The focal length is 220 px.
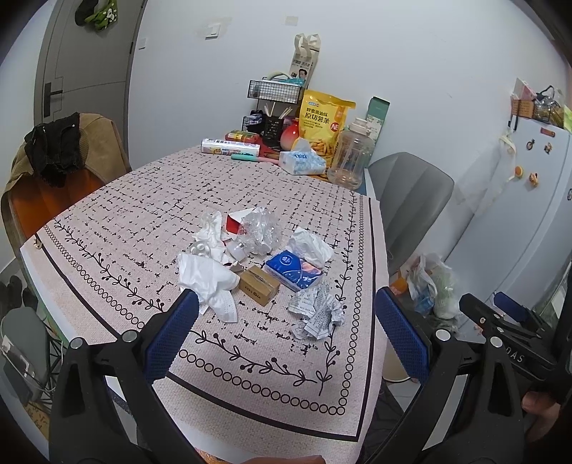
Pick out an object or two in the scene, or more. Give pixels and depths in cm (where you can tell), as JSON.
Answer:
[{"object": "small cardboard box", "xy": [259, 286], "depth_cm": 26.9}, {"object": "patterned tablecloth", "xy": [143, 214], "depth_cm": 36.2}, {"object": "snack bag", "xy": [325, 121], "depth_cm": 75.3}, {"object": "blue tissue pack", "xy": [295, 270], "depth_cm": 31.0}, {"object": "chair", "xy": [53, 205]}, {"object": "crumpled receipt", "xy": [316, 314], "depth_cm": 22.3}]

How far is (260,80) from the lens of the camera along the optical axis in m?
0.859

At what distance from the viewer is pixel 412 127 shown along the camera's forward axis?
0.877 m

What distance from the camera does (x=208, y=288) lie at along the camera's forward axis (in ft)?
0.743

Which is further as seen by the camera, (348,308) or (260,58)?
(260,58)

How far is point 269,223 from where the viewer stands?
0.365m

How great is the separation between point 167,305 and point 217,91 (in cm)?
126.0

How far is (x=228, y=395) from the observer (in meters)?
0.169

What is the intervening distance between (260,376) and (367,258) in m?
0.297

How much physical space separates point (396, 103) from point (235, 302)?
109.3 cm

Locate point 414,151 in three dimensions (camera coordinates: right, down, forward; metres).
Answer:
(0.653, -0.392, 0.933)

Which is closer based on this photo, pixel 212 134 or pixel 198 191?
pixel 198 191

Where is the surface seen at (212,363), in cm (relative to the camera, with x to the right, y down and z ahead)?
(-7.8, 14.5, 19.5)

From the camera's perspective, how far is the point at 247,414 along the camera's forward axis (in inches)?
6.12

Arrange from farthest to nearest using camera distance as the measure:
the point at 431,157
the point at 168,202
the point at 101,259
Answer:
the point at 431,157
the point at 168,202
the point at 101,259

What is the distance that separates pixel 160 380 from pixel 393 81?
125.5 cm

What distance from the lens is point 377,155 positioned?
1.008 m

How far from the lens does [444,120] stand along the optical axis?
2.587ft
